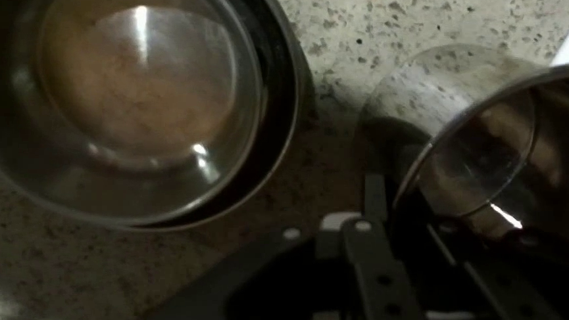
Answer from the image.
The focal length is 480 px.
Depth comparison between the spot at 274,196 and the spot at 204,190: which is farther?
Between the spot at 274,196 and the spot at 204,190, the object deeper in the scene is the spot at 274,196.
Estimate the real-world distance between the speckled beige stone counter at 435,9 and the spot at 154,182. I need it in mm.
Straight-line distance, the speckled beige stone counter at 435,9 to the spot at 154,182: 147 millimeters.
The speckled beige stone counter at 435,9 is how far from the camera in mm?
The speckled beige stone counter at 435,9 sits 210 millimeters from the camera.
which is deeper the spot at 198,288 or the spot at 154,182
Comparing how far the spot at 198,288 and the spot at 154,182 are from the camera, the farther is the spot at 154,182.
Say the depth of the spot at 17,107. I need it in mm.
The camera is separated from the spot at 17,107 by 202 millimeters.
Depth to the spot at 441,10, please. I need it in mm.
From where the picture was taken, the spot at 441,10 is about 210 millimeters away.
How far away does the spot at 61,58 sit from the point where this was shot in mm?
Along the camera's viewing axis, the spot at 61,58 is 210 millimeters out.
I'd like to know the distance between the spot at 198,288 and the spot at 274,196. I need it in mm.
The real-world distance between the spot at 198,288 and the spot at 274,196 is approximately 144 millimeters.
